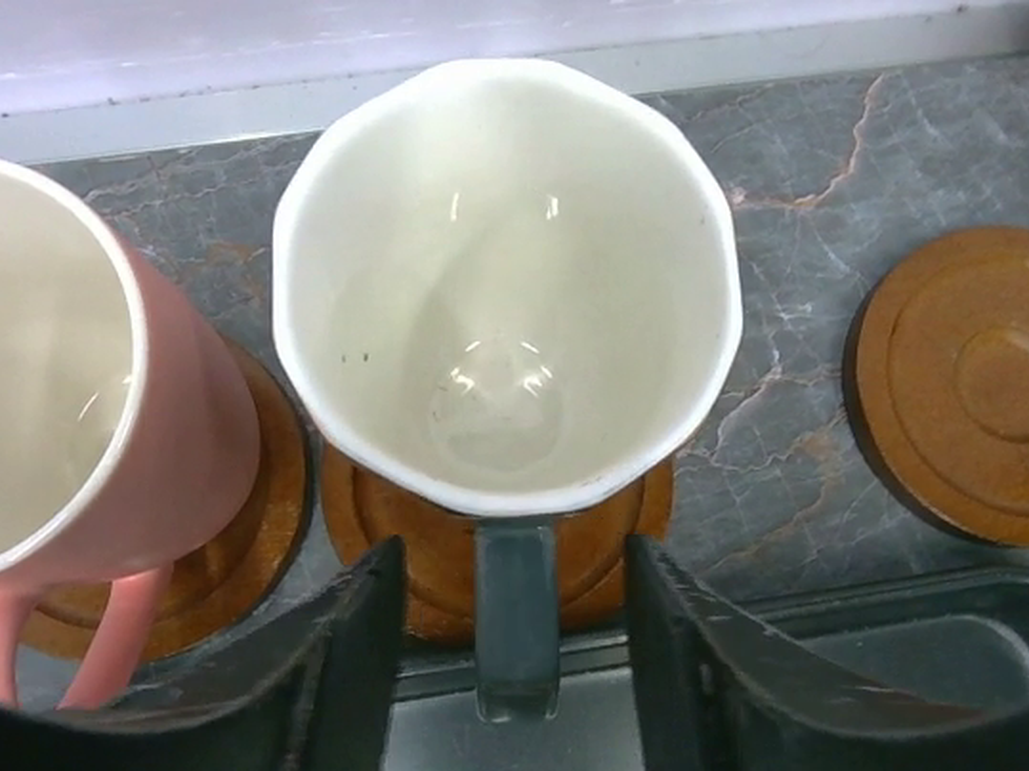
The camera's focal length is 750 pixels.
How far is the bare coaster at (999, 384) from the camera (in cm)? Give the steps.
True span ≈ 10.7 cm
Opposite edges: (983, 228), (983, 539)
Span in pixels = 539 − 228 = 311 px
Depth = focal length × true span ÷ span in pixels = 750 × 10.7 ÷ 311 = 25.8 cm
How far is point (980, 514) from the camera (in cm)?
23.7
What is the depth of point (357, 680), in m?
0.11
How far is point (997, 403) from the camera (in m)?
0.25
